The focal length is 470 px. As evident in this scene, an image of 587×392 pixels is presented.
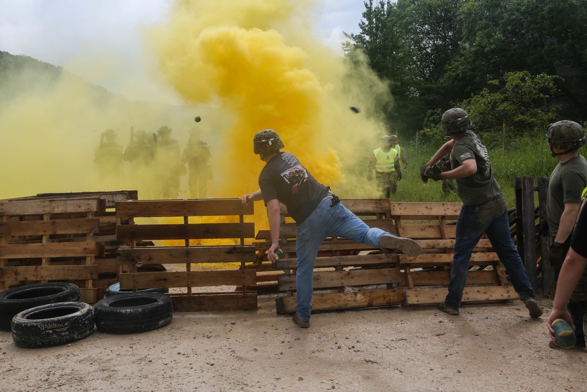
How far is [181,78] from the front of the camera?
39.6ft

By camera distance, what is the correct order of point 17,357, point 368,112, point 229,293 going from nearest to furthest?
point 17,357, point 229,293, point 368,112

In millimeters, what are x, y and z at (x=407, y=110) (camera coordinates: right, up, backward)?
(6274, 4709, -25828)

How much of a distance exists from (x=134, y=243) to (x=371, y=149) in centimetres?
1062

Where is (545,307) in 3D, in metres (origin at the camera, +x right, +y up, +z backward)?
(3.04, -1.35, -5.69)

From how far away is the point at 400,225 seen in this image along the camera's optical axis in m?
6.06

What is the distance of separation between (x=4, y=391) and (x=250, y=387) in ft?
6.41

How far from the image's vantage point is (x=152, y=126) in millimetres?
19625

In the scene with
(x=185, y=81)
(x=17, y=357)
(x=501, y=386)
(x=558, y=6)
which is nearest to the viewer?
(x=501, y=386)

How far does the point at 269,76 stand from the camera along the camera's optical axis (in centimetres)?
1159

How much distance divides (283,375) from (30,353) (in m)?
2.58

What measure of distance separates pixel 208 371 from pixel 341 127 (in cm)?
1052

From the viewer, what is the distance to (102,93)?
20.6m

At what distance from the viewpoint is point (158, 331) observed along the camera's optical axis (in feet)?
16.8

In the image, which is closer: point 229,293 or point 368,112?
point 229,293

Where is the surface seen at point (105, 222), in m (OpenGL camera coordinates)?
(-2.74, -0.39, -6.87)

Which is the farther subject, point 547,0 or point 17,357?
point 547,0

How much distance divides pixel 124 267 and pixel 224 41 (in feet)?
23.3

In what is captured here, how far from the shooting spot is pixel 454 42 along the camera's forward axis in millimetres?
33750

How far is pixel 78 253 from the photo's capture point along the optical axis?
20.2 feet

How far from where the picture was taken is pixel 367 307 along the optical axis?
5.67m

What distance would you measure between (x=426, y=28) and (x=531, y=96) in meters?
17.9
